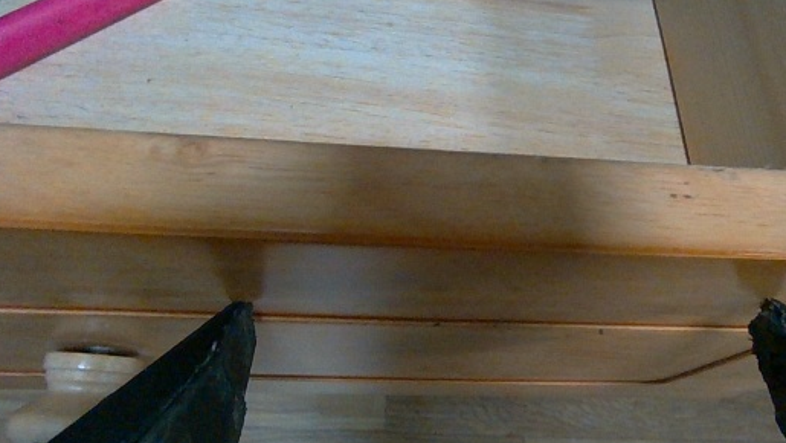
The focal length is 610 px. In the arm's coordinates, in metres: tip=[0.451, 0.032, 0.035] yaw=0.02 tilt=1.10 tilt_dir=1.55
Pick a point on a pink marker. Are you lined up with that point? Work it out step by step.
Pink marker: pixel (80, 9)
Where the gripper would land if lowered straight down: (492, 313)
Error right in the image ≈ -0.125 m
Error up in the image ≈ 0.118 m
Image right, in the arm's axes = (cos(yaw), sin(yaw)) = (cos(0.02), sin(0.02)) = (1.000, 0.020)
Image up, in the arm's axes = (-sin(yaw), cos(yaw)) = (-0.020, 1.000)
Move = error right × image right + error up × image up = -0.125 × (1.000, 0.020) + 0.118 × (-0.020, 1.000) = (-0.127, 0.115) m
Goal = tip + move = (0.451, 0.032) + (-0.127, 0.115) = (0.324, 0.147) m
Distance to move = √((-0.127)² + 0.115²) = 0.171 m
Lined up (within 0.02 m)? 0.171 ≥ 0.02, so no
